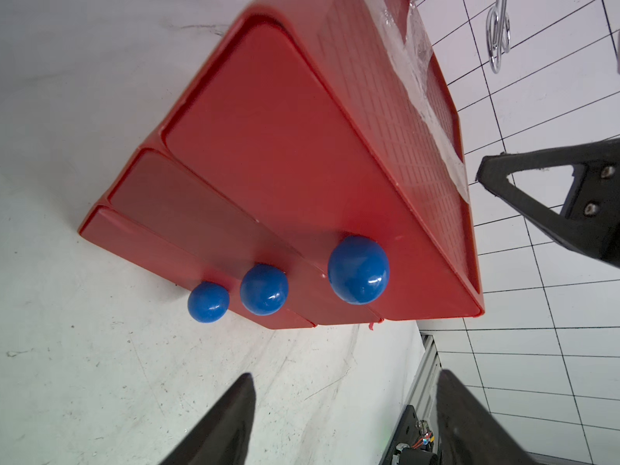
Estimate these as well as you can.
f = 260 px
- Can you tell how far the spot at pixel (53, 410) is from the camera, in centimeters?
= 17.8
- From where this photo was taken, how far away is the blue knob near (358, 269), in centimeters?
= 11.7
- What distance separates the spot at pixel (311, 98) from the camera, in centimeters?
= 7.5
- What's the distance from my viewpoint to the spot at pixel (66, 248), in centimeters?
= 19.9
- am i right that the spot at pixel (334, 61) is further from camera than the spot at pixel (428, 206)
Reply YES or NO.
= NO
- in the picture how much farther away the spot at pixel (314, 402) is than the spot at pixel (596, 217)
(in centimeters)
= 18.9
- distance the spot at pixel (596, 217) and the blue knob near (358, 269)
(in centimeters)
= 15.0
